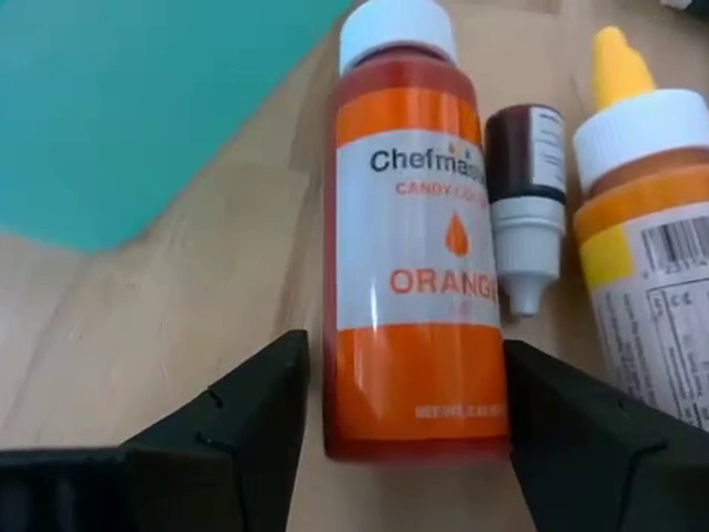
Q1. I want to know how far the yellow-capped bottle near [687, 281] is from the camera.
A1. It's 8.5cm away.

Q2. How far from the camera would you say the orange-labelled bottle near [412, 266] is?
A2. 8.7cm.

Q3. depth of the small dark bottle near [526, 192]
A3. That's 10.8cm.

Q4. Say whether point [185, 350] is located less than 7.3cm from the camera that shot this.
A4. no

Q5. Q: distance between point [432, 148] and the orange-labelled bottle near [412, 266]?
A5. My estimate is 2.4cm.

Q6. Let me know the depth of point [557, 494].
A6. It's about 7.8cm away.

